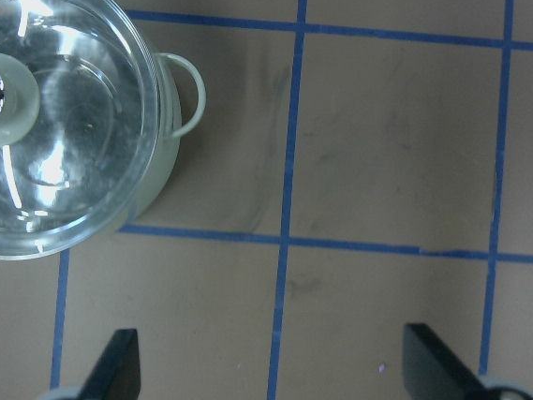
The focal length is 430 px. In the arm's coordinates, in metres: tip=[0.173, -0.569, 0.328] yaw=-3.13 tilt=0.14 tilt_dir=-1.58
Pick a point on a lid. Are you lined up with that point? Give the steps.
Lid: at (1, 155)
Where the gripper would land: (246, 240)
Offset right in the image ≈ -0.236 m
Offset up in the image ≈ 0.091 m
Image right, in the arm's axes = (cos(yaw), sin(yaw)) = (cos(-3.13), sin(-3.13)) = (-1.000, -0.012)
Image up, in the arm's axes = (-sin(yaw), cos(yaw)) = (0.012, -1.000)
Move = offset right * image right + offset up * image up = -0.236 * (-1.000, -0.012) + 0.091 * (0.012, -1.000) = (0.237, -0.088) m
Goal = tip + move = (0.173, -0.569) + (0.237, -0.088) = (0.410, -0.657) m
Length of the move = sqrt(0.237^2 + (-0.088)^2) = 0.253 m
Lined up (within 0.02 m)? 0.253 >= 0.02, so no
